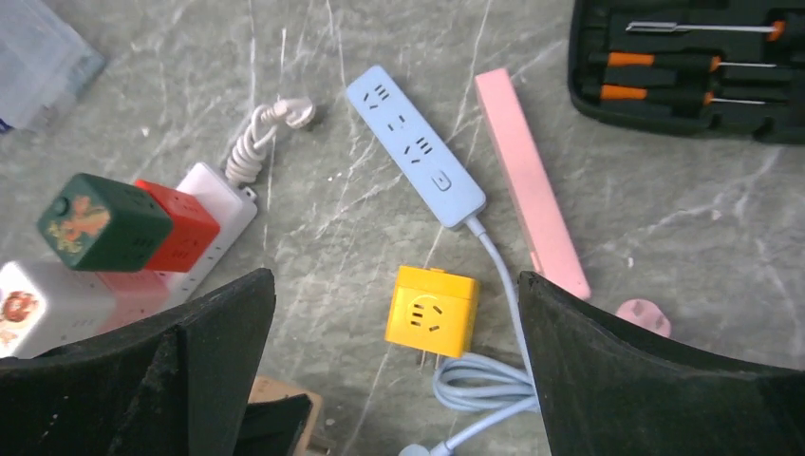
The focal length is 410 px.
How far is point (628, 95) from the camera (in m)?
0.328
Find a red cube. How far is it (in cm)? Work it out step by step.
Pixel: (196, 228)
Endpoints: (175, 190), (185, 271)
Apparent size = √((185 − 175)² + (271 − 190)²) = 82 px
Actual size ≈ 7.7 cm
Depth = focal length × actual size ÷ apparent size = 410 × 7.7 ÷ 82 = 38.5 cm
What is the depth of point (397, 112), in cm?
37.6
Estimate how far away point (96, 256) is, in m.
0.296
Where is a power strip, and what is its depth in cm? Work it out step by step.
Pixel: (445, 185)
Endpoints: (396, 162), (434, 132)
Apparent size = √((434 − 396)² + (162 − 132)²) = 48 px
Actual size ≈ 4.3 cm
Depth = focal length × actual size ÷ apparent size = 410 × 4.3 ÷ 48 = 36.7 cm
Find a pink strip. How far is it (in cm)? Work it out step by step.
Pixel: (554, 256)
Endpoints: (511, 195), (549, 180)
Apparent size = √((549 − 511)² + (195 − 180)²) = 41 px
Actual size ≈ 3.1 cm
Depth = focal length × actual size ÷ apparent size = 410 × 3.1 ÷ 41 = 31.0 cm
